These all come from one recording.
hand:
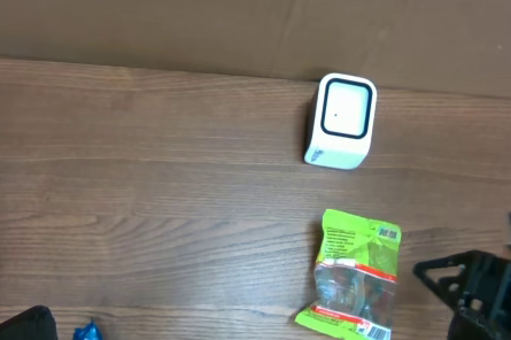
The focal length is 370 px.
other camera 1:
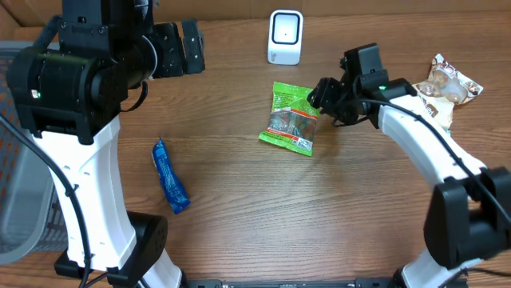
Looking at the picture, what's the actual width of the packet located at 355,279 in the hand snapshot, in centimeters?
Roughly 12.6 centimetres
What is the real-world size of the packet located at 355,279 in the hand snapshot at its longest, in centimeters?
Roughly 17.7 centimetres
